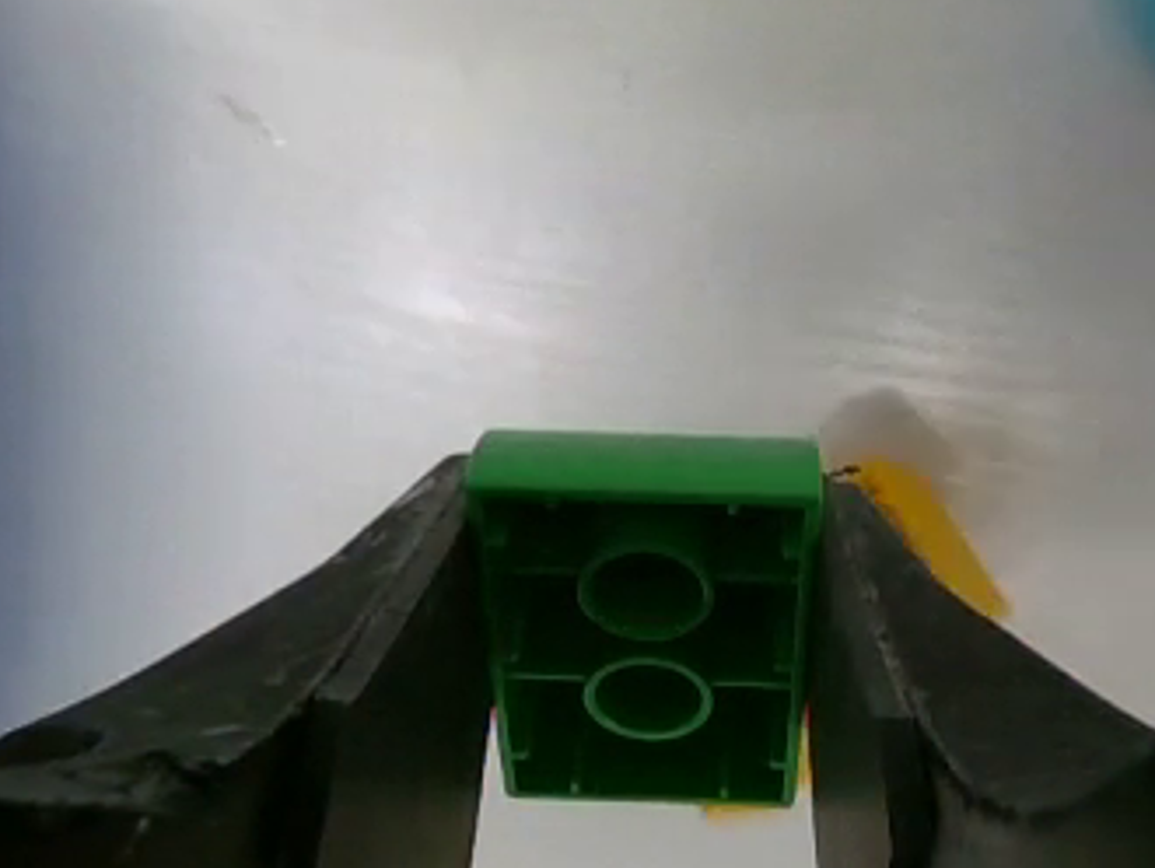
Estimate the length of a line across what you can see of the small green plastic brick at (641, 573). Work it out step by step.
Actual span ≈ 4.0 cm
Opposite edges: (636, 801), (645, 434)
Span in pixels = √((645 - 636)² + (801 - 434)²) = 367 px
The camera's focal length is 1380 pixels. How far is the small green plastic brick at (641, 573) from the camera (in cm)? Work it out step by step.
Depth = focal length · actual span / span in pixels = 1380 · 4.0 / 367 = 15.0 cm
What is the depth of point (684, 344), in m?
0.240
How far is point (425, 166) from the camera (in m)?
0.224
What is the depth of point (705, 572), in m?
0.135
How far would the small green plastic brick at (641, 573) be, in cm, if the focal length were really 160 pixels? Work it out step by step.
Depth = focal length · actual span / span in pixels = 160 · 4.0 / 367 = 1.7 cm
